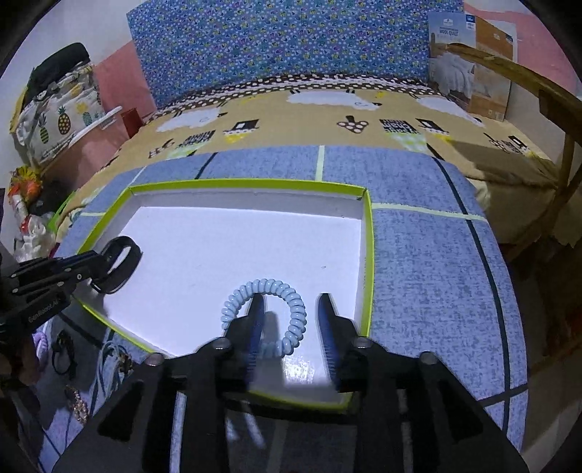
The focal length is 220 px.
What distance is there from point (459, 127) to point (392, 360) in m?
0.791

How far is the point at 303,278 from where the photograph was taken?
0.513 feet

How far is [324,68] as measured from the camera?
3.028ft

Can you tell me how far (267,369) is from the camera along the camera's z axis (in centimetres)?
11.8

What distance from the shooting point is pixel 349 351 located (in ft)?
0.250

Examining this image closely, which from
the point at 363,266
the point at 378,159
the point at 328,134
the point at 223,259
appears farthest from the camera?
the point at 328,134

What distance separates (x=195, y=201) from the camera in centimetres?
21.8

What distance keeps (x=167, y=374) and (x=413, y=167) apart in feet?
0.946

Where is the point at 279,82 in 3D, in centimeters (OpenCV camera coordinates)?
(-4.9, -82.5, 92.9)

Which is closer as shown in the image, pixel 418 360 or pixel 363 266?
pixel 418 360

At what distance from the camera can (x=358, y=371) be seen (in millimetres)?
70

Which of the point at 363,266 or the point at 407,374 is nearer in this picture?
the point at 407,374

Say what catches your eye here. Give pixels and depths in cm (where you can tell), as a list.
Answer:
- white green-rimmed tray (367,255): 13.3 cm
- pale-blue spiral hair tie (267,313)
- blue-covered counter (437,273): 14.1 cm

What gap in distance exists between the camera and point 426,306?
12.7cm

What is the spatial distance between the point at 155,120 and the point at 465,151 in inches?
49.70

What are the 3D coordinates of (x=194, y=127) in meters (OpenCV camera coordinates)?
(-0.319, -0.392, 0.633)

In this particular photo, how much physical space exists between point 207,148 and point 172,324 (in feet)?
1.504

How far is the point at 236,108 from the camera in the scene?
2.302 feet
